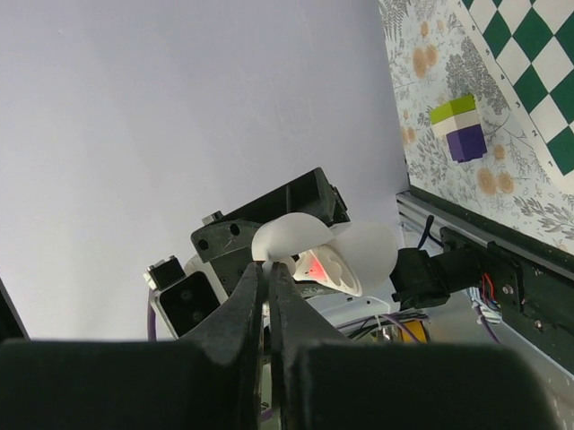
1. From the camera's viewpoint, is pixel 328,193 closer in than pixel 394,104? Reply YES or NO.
YES
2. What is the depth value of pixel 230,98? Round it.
about 80 centimeters
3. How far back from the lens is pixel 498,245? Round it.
about 55 centimeters
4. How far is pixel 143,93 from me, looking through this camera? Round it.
about 77 centimeters
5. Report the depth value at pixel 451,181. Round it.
about 63 centimeters
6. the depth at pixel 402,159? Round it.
about 88 centimeters
